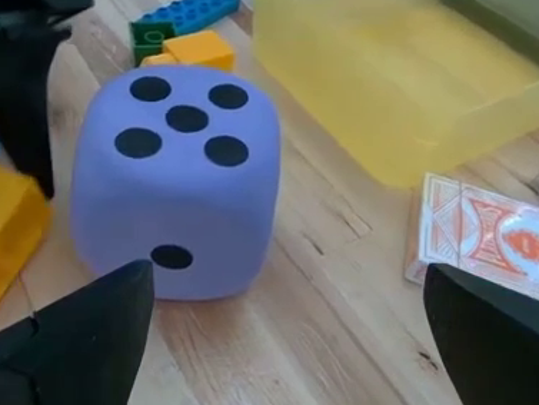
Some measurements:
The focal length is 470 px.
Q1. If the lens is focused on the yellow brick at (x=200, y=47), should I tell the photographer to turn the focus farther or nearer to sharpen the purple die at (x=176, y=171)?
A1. nearer

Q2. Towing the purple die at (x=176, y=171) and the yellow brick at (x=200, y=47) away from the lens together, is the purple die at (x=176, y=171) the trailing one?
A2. yes

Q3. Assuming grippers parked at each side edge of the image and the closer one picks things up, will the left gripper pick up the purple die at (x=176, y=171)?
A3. yes

